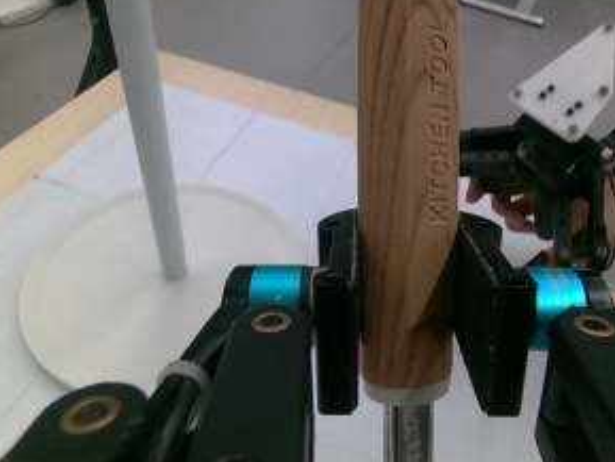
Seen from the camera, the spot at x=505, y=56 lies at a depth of 83 in.
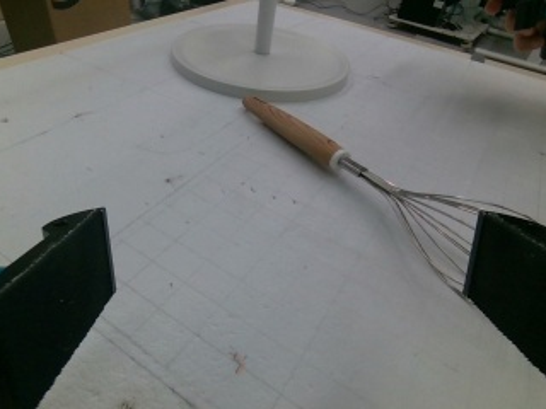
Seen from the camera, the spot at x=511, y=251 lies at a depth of 3 in.
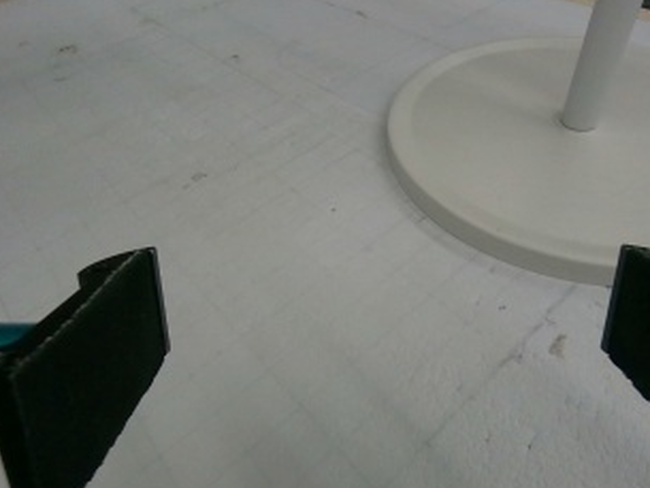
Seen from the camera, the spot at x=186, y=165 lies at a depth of 11 in.
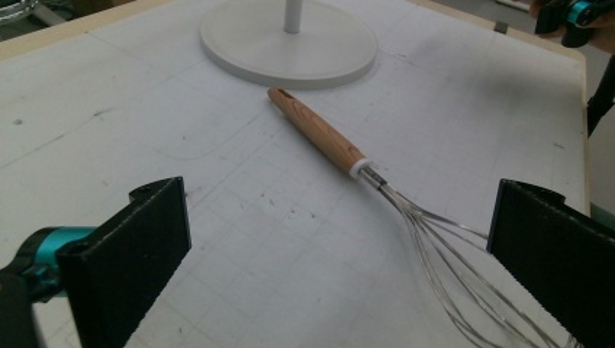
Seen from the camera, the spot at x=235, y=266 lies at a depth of 7 in.
